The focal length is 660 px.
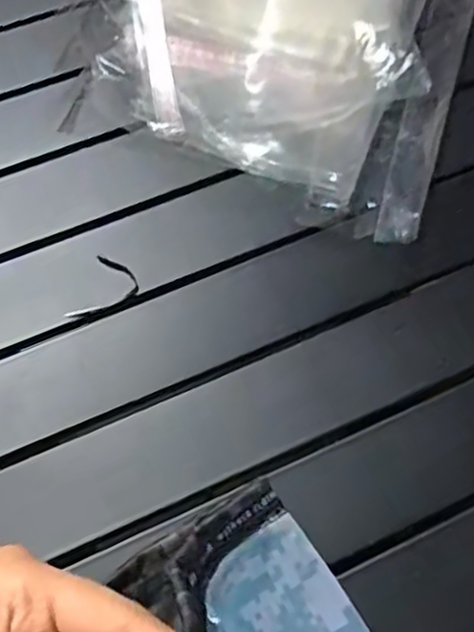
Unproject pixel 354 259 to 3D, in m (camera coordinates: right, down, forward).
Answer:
(0.069, -0.033, 0.403)

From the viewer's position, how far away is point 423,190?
1.374 feet

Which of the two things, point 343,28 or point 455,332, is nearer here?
point 455,332

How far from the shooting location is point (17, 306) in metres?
0.37

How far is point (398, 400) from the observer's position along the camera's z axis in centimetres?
36.7

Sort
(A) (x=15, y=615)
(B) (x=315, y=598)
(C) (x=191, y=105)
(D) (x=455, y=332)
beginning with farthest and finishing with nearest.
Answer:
1. (C) (x=191, y=105)
2. (D) (x=455, y=332)
3. (B) (x=315, y=598)
4. (A) (x=15, y=615)

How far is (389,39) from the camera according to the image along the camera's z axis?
461 mm

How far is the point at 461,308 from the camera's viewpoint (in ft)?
1.31

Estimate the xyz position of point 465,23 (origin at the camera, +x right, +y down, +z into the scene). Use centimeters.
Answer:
(15.7, -20.2, 48.3)

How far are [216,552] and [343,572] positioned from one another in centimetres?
7.2

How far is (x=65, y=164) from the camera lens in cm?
41.8

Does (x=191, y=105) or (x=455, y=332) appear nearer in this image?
(x=455, y=332)

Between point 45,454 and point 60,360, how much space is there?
53mm

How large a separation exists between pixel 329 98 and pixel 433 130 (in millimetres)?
69

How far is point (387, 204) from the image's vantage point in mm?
415

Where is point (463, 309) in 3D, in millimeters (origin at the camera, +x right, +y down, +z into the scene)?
(130, -3, 399)

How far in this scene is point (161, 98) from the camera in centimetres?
43.2

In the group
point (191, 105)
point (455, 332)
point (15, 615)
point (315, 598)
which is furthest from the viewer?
point (191, 105)

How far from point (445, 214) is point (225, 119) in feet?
0.49

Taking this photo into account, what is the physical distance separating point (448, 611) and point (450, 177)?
0.26 meters

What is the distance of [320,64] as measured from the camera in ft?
1.49

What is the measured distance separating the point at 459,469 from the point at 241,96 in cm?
26.9

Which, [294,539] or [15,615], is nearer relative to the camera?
[15,615]
